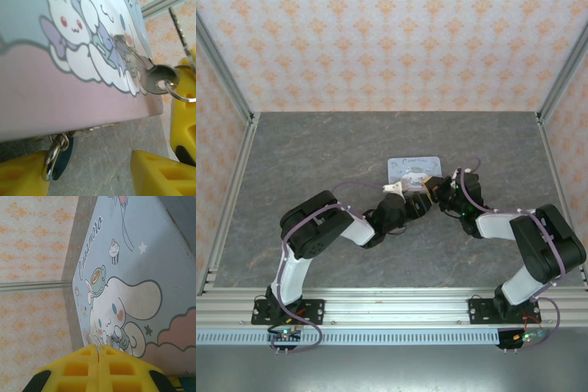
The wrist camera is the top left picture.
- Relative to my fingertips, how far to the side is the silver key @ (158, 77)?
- 2.8 cm right
